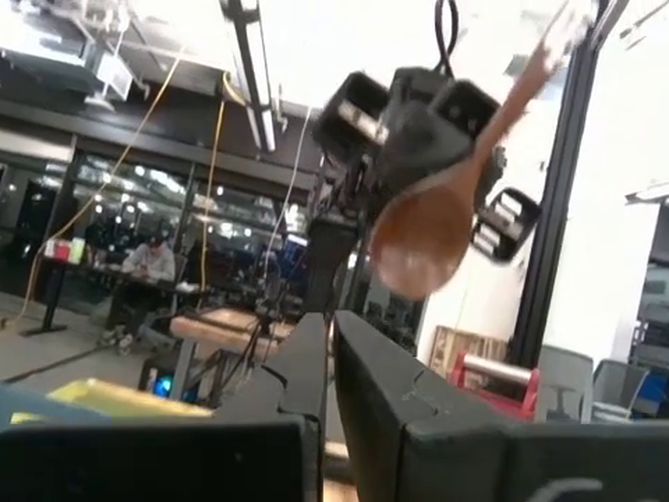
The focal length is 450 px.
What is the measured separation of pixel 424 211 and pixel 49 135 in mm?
5333

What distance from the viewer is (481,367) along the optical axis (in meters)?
0.70

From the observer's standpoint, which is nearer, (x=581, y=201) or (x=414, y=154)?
(x=414, y=154)

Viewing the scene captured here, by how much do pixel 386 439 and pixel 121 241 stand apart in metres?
4.92

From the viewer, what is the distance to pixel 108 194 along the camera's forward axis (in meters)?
4.49

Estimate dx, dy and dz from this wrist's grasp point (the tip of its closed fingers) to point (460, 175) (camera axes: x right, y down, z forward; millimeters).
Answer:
(74, -65, 167)

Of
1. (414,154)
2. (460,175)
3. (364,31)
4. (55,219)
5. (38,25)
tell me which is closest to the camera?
(460,175)

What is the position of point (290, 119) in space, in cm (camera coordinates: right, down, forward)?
(-46.6, -137.2, 468.9)

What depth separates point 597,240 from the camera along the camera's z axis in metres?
3.91

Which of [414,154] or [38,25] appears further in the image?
[38,25]

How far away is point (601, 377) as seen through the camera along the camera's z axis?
12.109 feet

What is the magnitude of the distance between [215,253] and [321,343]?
4595mm

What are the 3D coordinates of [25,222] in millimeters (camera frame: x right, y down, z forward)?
(-3213, -299, 4391)

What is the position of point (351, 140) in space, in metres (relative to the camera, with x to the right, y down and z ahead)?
(0.012, -0.084, 0.346)

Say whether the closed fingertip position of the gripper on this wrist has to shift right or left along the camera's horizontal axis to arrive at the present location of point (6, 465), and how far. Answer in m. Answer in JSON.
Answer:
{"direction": "left", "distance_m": 0.026}

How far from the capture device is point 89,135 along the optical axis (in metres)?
4.52

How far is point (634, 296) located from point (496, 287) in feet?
3.49

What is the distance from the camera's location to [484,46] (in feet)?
10.37

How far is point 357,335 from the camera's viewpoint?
9.0 cm

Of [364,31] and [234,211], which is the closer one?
[364,31]

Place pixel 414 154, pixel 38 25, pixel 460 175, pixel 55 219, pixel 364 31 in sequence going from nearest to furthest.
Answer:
pixel 460 175
pixel 414 154
pixel 364 31
pixel 38 25
pixel 55 219

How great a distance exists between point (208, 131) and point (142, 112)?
0.73 meters

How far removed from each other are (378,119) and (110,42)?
4.59 meters

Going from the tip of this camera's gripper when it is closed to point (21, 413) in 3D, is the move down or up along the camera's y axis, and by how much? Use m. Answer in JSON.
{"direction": "down", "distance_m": 0.149}

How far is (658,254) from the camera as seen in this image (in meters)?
4.00

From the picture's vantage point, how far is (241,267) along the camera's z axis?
14.814 ft

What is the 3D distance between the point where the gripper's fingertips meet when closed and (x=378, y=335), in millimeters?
21
